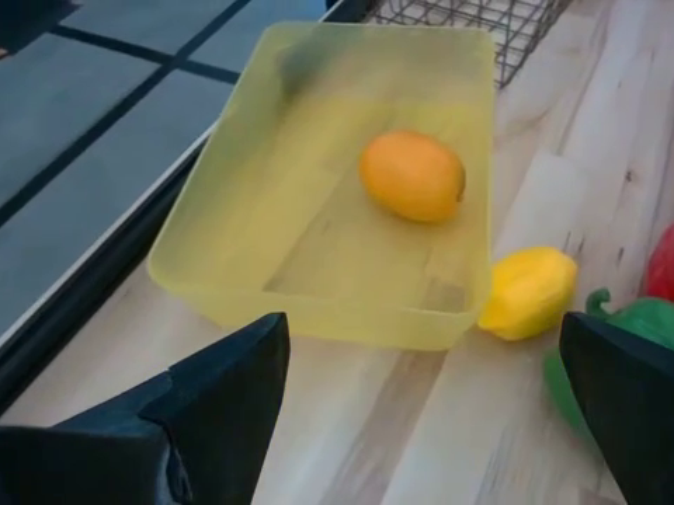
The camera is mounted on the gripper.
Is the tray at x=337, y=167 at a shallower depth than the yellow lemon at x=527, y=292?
No
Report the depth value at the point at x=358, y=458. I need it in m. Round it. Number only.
0.25
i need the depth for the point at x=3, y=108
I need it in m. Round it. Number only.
2.01
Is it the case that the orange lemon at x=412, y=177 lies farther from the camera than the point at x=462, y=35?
No
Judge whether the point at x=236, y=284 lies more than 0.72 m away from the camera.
No
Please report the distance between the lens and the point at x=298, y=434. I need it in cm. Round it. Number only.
26
